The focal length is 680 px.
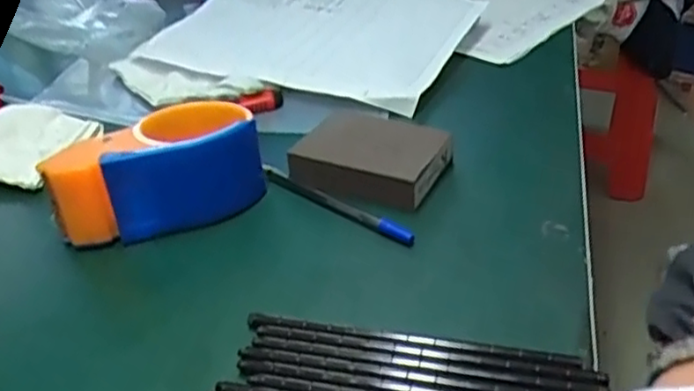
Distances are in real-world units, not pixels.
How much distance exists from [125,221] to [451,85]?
1.068 feet

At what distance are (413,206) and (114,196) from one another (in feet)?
0.625

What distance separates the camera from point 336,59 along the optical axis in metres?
0.660

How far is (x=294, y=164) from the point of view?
18.88 inches

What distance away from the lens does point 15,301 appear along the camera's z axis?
41.6cm

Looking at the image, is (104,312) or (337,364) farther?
(104,312)

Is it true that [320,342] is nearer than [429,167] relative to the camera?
Yes

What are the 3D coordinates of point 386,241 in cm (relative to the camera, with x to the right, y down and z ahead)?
(2.4, 2.9, 42.4)

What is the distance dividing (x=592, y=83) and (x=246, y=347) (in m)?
2.005

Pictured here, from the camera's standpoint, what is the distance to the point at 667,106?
2.154 meters

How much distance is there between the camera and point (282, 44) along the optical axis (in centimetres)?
70.2

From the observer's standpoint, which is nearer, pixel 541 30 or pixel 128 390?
pixel 128 390

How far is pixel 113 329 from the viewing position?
38.8 cm

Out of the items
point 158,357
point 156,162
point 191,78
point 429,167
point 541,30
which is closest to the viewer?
point 158,357

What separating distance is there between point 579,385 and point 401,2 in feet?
1.621

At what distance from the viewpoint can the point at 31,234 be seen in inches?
18.33

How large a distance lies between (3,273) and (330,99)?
28.3 cm

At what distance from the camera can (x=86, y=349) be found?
375mm

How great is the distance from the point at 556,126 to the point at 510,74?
0.103 meters

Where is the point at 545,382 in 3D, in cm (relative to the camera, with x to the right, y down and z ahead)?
(9.3, 8.7, 31.8)

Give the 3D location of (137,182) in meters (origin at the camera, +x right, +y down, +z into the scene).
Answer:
(-0.130, -0.008, 0.422)

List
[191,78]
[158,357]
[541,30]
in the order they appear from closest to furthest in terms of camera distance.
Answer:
[158,357] → [191,78] → [541,30]

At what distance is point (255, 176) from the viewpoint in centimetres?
47.1
